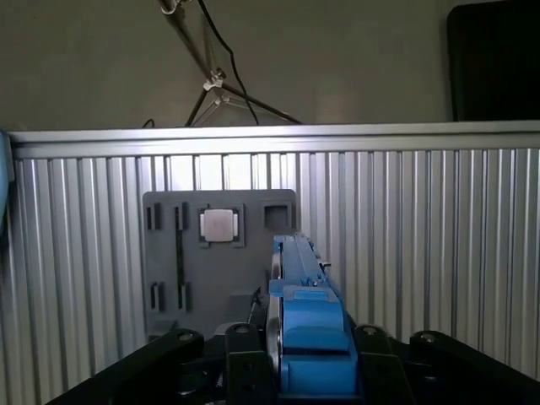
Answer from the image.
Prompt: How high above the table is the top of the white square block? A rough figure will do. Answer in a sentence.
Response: Its top is 0.02 metres up.

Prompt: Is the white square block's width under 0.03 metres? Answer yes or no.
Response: no

